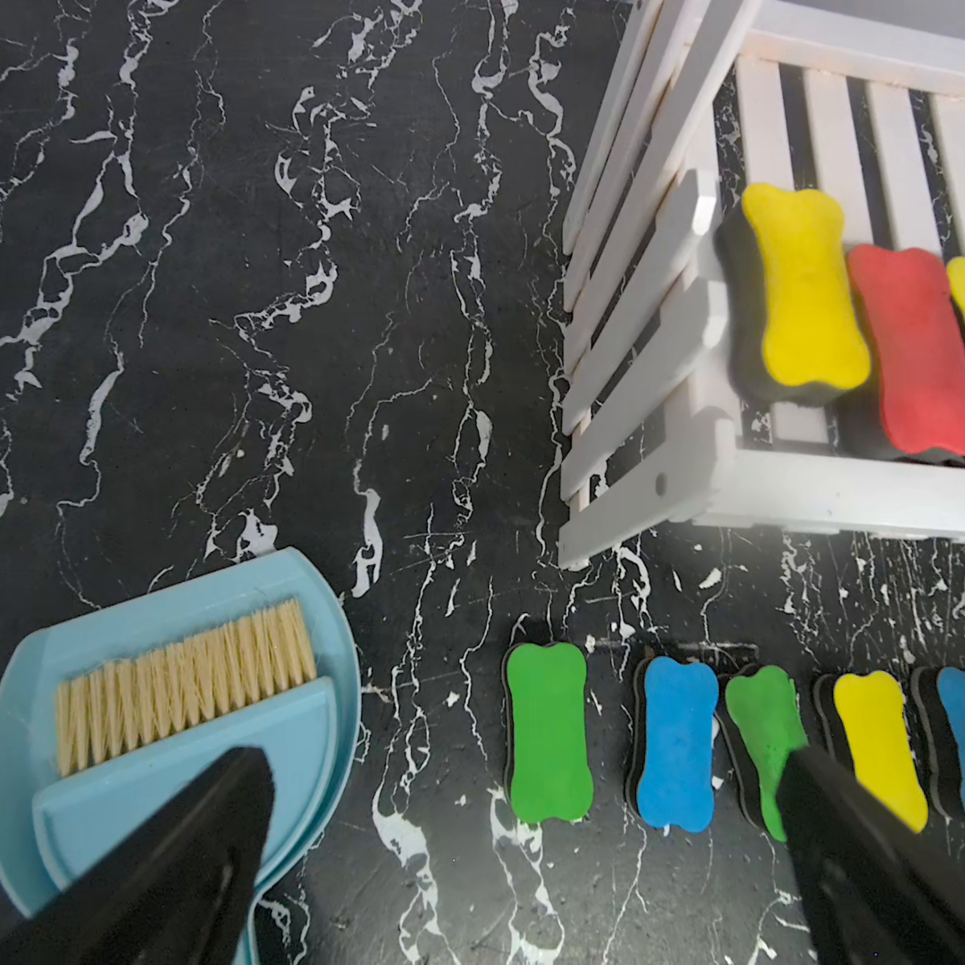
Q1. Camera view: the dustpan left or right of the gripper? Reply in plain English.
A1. Confirmed: left.

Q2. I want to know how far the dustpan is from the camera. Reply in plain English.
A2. Depth: 22.7 cm.

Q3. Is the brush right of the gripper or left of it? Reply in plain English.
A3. The answer is left.

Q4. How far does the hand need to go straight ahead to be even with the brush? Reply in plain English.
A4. Still 11.1 cm.

